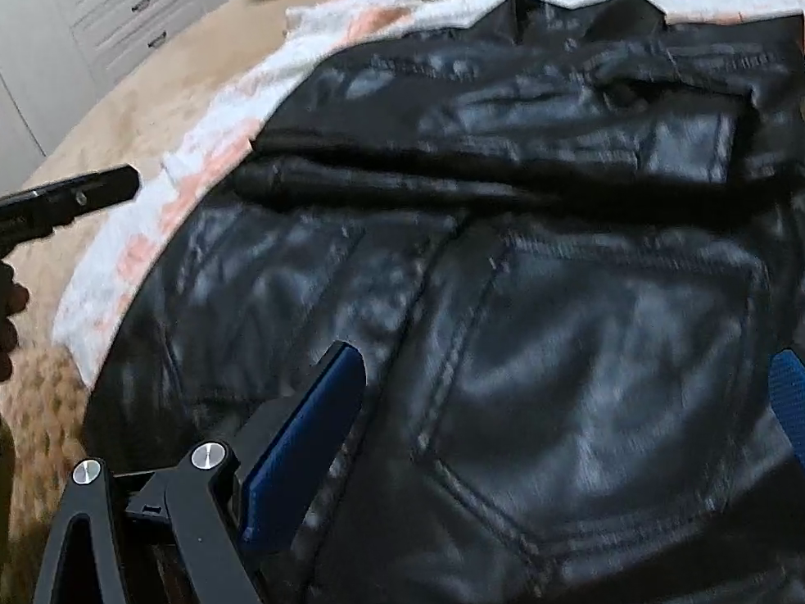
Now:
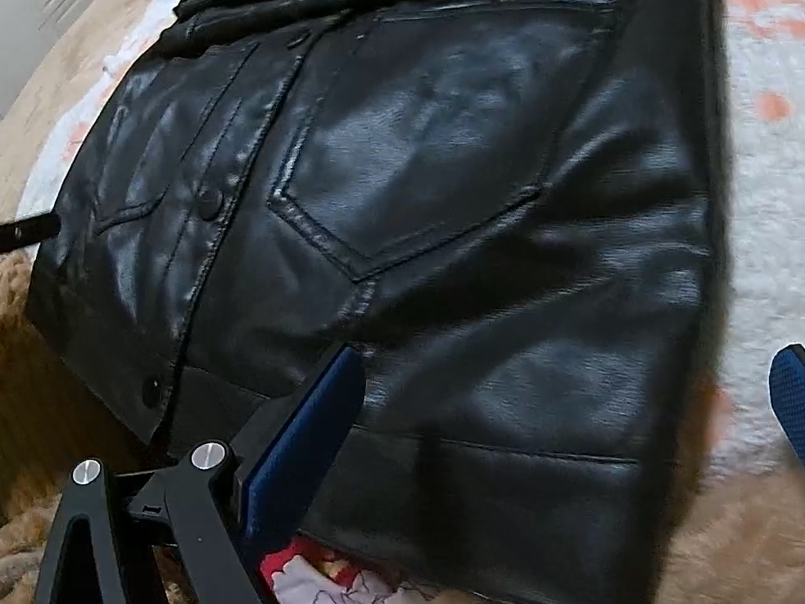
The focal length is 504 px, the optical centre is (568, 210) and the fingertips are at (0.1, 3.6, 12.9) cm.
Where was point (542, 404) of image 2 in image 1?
out of view
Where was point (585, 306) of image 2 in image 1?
[755, 602]
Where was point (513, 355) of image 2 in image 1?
out of view
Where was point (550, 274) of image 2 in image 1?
[725, 575]
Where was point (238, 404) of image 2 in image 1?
out of view
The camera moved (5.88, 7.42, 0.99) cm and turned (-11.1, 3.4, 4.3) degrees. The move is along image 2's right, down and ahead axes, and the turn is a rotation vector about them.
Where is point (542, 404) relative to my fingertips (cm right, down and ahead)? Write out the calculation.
Match in image 1: out of view, so can't triangulate
Estimated depth: about 12.5 cm
Right of the camera: about -0.7 cm
Down from the camera: about 5.1 cm
Offset = (right, down, depth) - fingertips = (-0.7, 5.1, 12.5) - (0.1, 3.6, 12.9) = (-0.8, 1.5, -0.4) cm
Between the fingers? maybe
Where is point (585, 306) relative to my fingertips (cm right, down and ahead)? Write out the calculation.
Match in image 1: (755, 602)
Lens distortion: too large to triangulate
Estimated depth: about 13.9 cm
Right of the camera = (x - centre x) * depth / focal length = (585 - 568) * 13.9 / 504 = 0.5 cm
Down from the camera = (y - centre y) * depth / focal length = (306 - 210) * 13.9 / 504 = 2.6 cm
Offset = (right, down, depth) - fingertips = (0.5, 2.6, 13.9) - (0.1, 3.6, 12.9) = (0.4, -1.0, 1.0) cm
Between the fingers? maybe
